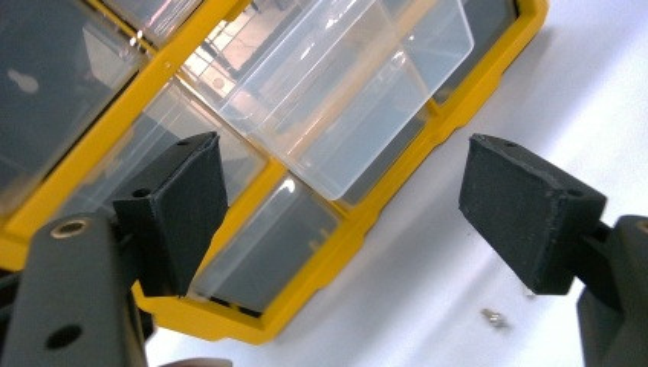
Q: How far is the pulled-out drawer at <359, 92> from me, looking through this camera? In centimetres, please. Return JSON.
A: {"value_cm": 23.8}
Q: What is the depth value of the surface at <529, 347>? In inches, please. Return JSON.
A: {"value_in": 7.4}
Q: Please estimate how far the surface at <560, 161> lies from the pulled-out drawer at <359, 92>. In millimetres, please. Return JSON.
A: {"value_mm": 151}
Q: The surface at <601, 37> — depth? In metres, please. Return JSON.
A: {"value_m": 0.267}
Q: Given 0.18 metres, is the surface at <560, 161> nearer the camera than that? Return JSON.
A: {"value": false}
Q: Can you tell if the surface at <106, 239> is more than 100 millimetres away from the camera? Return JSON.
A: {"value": false}
